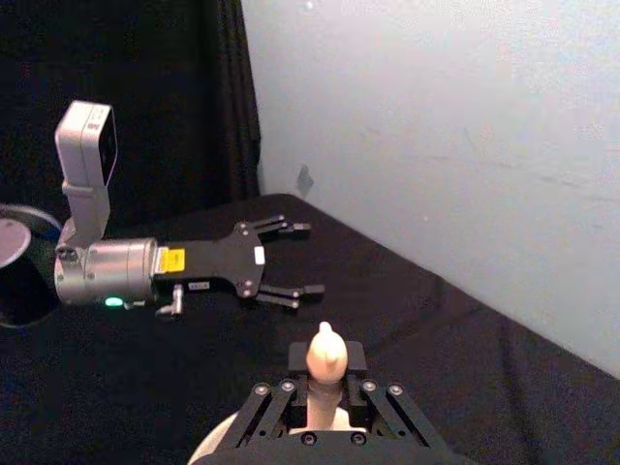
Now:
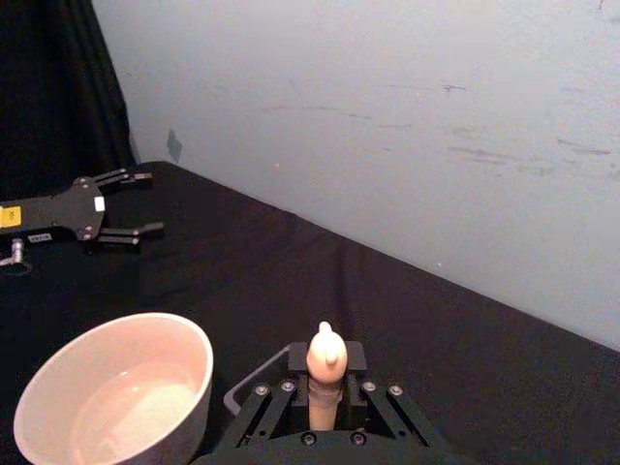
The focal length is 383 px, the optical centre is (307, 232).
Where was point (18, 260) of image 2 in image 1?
[179, 309]
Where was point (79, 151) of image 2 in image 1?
[212, 176]
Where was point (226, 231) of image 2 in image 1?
[362, 285]
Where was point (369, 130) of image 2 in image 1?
[570, 199]
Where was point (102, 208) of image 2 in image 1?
[262, 261]
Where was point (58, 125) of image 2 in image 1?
[198, 150]
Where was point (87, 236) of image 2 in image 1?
[247, 293]
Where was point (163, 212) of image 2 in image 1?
[293, 252]
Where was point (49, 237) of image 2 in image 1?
[207, 286]
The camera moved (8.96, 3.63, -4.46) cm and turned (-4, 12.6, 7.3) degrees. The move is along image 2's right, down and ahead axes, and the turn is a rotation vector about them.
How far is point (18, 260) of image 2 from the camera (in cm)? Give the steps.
Match in image 1: (179, 309)
Lens distortion: small
Corrected for the turn = (179, 309) rotated by (4, -12.6, -7.3) degrees = (90, 311)
Disparity in x = 90 - 18 = 72 px
Pixels from centre = 90 - 307 = -217 px
Depth = (focal length × move right - pixels from centre × move ahead) / disparity = (383 × 8.96 - (-217) × (-4.46)) / 72 = (3431.68 - 967.82) / 72 = 2463.86 / 72 = 34.2 cm
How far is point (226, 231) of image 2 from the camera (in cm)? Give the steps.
Match in image 1: (362, 285)
Lens distortion: small
Corrected for the turn = (362, 285) rotated by (4, -12.6, -7.3) degrees = (282, 256)
Disparity in x = 282 - 226 = 56 px
Pixels from centre = 282 - 307 = -25 px
Depth = (focal length × move right - pixels from centre × move ahead) / disparity = (383 × 8.96 - (-25) × (-4.46)) / 56 = (3431.68 - 111.5) / 56 = 3320.18 / 56 = 59.3 cm
